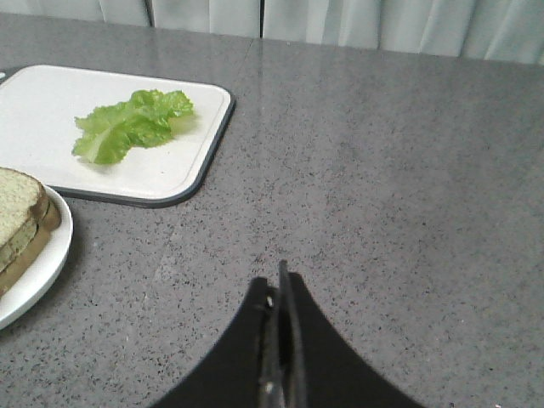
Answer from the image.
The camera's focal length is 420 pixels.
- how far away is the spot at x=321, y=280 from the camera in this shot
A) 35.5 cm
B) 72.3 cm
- A)
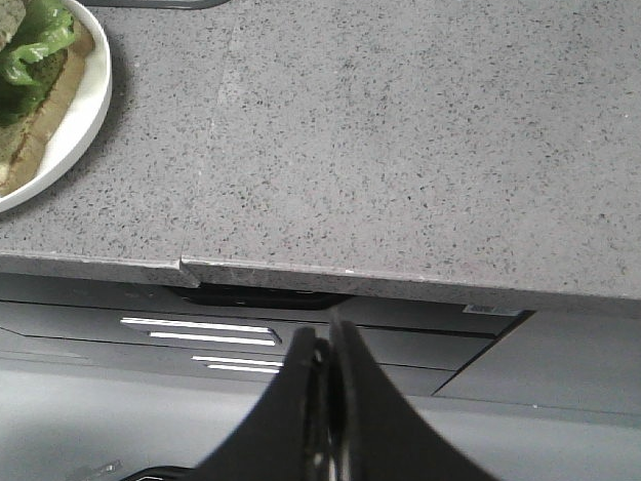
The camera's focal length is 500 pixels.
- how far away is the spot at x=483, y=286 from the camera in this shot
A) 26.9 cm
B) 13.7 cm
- A)
